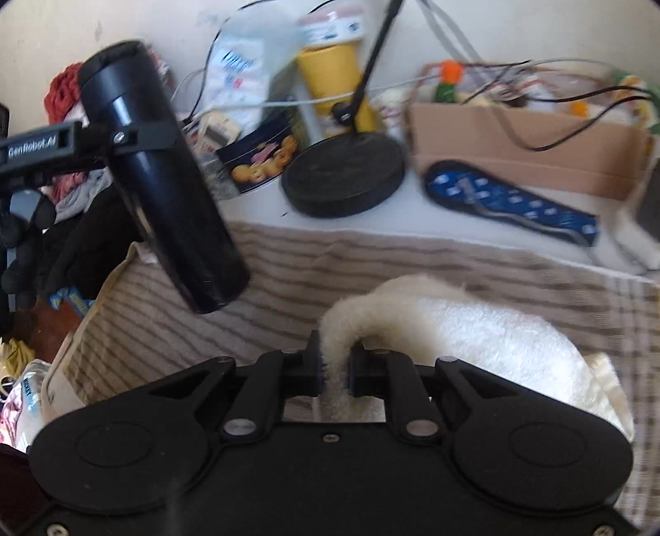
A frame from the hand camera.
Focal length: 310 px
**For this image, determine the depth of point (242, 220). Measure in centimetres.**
40.0cm

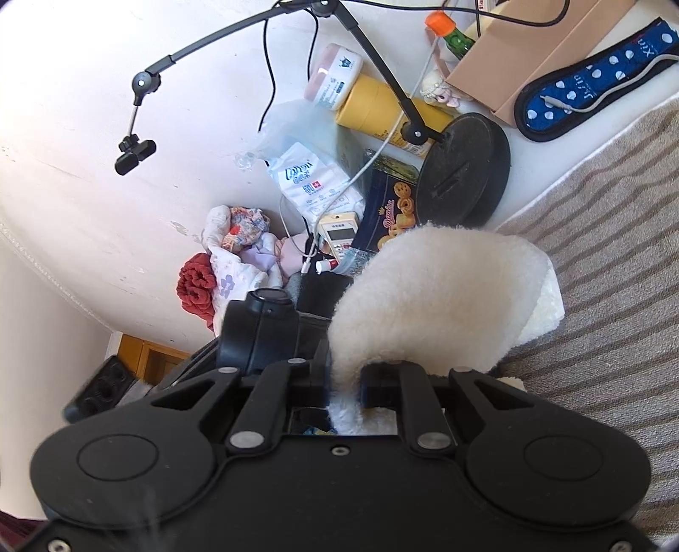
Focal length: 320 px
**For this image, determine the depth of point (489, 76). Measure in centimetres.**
22.2cm

